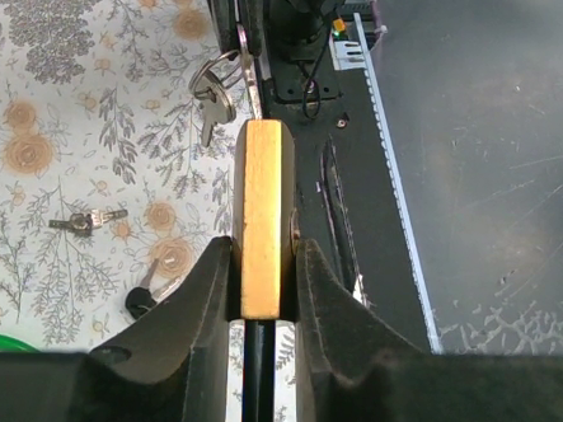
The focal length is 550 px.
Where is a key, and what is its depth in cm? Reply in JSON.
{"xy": [81, 224], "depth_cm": 50.8}
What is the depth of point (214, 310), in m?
0.094
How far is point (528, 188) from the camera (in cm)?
60.6
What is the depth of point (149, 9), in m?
0.601
